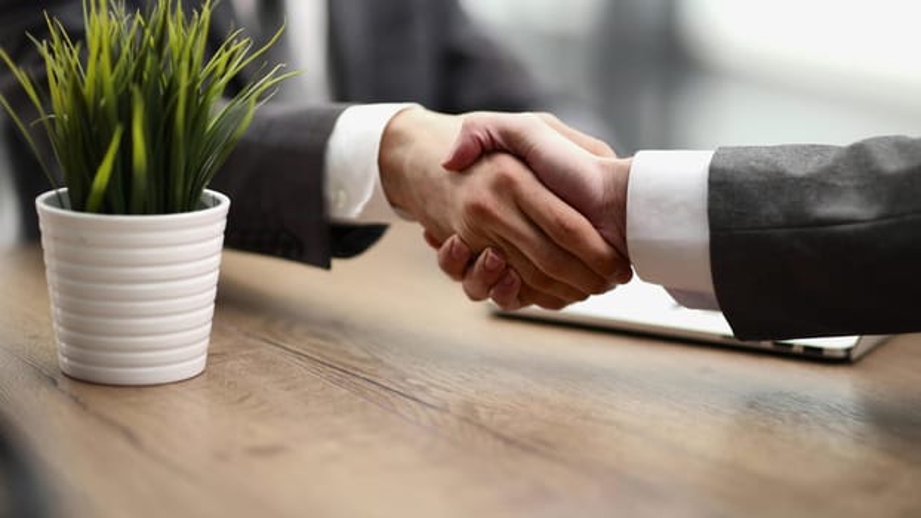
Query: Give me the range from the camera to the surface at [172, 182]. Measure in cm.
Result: approx. 99.4 centimeters
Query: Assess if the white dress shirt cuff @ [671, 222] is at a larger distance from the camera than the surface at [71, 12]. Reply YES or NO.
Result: NO
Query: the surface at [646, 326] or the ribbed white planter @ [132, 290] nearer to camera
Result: the ribbed white planter @ [132, 290]
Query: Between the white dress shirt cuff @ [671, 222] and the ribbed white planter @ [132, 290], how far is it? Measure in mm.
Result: approx. 323 millimeters
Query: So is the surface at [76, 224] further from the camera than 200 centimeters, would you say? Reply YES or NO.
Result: NO
